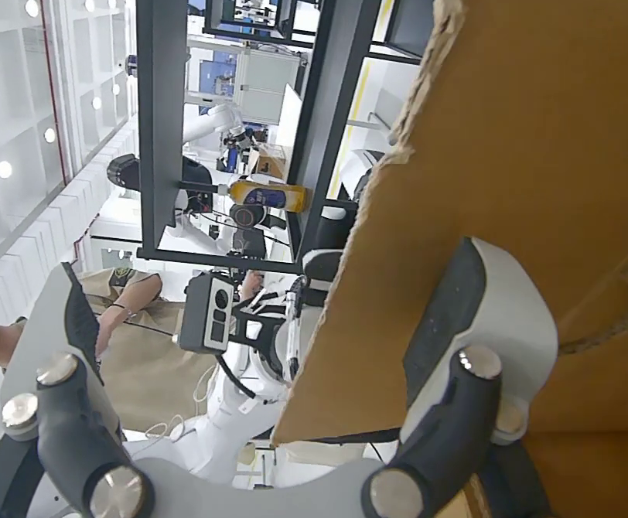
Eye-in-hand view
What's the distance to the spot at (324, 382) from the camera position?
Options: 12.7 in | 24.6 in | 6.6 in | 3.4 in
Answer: 6.6 in
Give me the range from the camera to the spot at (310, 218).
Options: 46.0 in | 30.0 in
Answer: 30.0 in
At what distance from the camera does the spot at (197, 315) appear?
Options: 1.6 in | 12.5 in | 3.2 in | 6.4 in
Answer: 12.5 in
